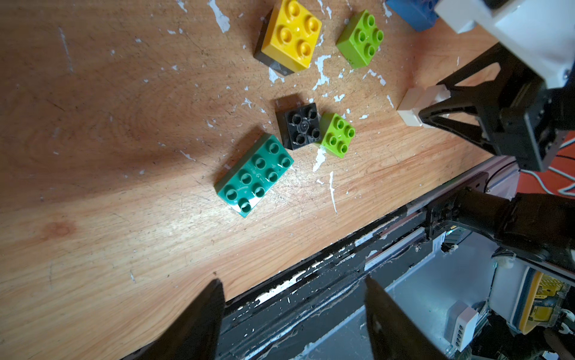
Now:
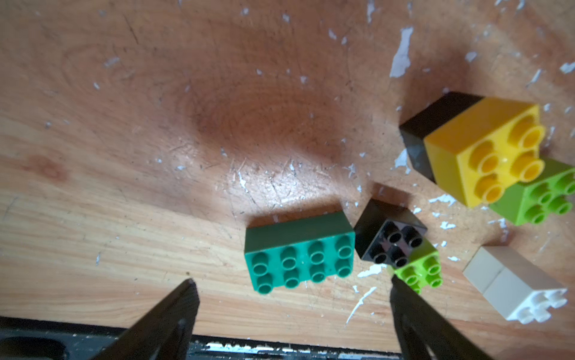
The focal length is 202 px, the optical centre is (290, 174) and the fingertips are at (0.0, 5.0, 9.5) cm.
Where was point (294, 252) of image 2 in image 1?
[245, 171]
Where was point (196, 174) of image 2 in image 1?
[154, 170]
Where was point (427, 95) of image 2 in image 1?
[254, 28]
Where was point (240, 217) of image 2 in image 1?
[204, 181]
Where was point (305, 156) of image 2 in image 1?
[213, 112]
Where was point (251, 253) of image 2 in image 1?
[221, 191]
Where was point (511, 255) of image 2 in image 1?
[396, 88]
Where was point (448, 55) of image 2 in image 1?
out of view
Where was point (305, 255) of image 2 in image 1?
[254, 169]
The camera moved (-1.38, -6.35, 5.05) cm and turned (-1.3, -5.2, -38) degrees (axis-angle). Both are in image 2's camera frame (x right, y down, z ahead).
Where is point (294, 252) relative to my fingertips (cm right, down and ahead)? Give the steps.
Match in image 1: (245, 171)
Lens distortion: small
Without the rotation = (245, 171) rotated by (1.3, 5.2, 38) degrees = (275, 146)
Disparity in y = 146 − 252 = -106 px
Pixels from centre = 146 − 174 = -28 px
Depth = (focal length × move down − pixels from centre × move ahead) / disparity = (202 × (-6.35) − (-28) × 5.05) / (-106) = (-1282.7 − (-141.4)) / (-106) = -1141.3 / (-106) = 10.8 cm
Right of the camera ≈ 0.2 cm
Down from the camera ≈ 3.9 cm
From the fingertips = (right, down, depth) − fingertips = (0.2, 3.9, 10.8) − (0.0, 5.0, 9.5) = (0.2, -1.1, 1.3) cm
Would closing now pinch that exact spot? no
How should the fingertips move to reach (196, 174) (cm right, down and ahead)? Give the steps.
Match in image 1: (154, 170)
Lens distortion: small
Without the rotation = (154, 170) rotated by (1.3, 5.2, 38) degrees = (208, 93)
Disparity in y = 93 − 174 = -81 px
Pixels from centre = 93 − 174 = -81 px
Depth = (focal length × move down − pixels from centre × move ahead) / disparity = (202 × (-6.35) − (-81) × 5.05) / (-81) = (-1282.7 − (-409.05)) / (-81) = -873.65 / (-81) = 10.8 cm
Right of the camera = (x − centre x) × depth / focal length = (196 − 290) × 10.8 / 202 = -5.0 cm
Down from the camera = (y − centre y) × depth / focal length = (174 − 174) × 10.8 / 202 = 0.0 cm
From the fingertips = (right, down, depth) − fingertips = (-5.0, 0.0, 10.8) − (0.0, 5.0, 9.5) = (-5.0, -5.0, 1.3) cm
Would closing now pinch that exact spot? no
